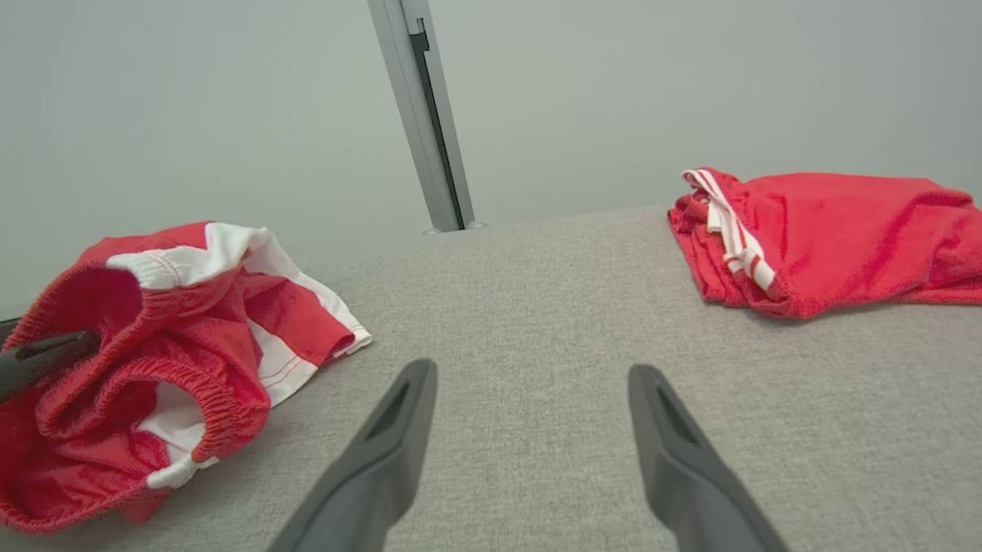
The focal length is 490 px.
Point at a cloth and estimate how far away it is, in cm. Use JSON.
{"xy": [218, 326], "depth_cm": 21.4}
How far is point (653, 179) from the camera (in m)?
0.68
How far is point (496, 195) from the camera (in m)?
0.69
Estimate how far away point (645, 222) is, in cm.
39.0
